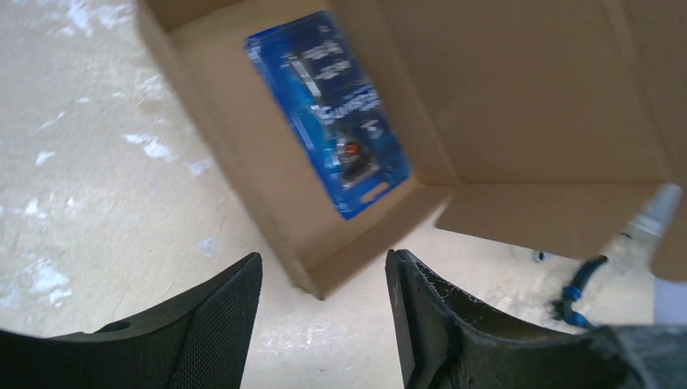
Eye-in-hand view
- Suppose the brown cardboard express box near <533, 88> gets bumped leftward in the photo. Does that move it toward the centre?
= yes
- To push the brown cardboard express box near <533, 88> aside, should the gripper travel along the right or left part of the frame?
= right
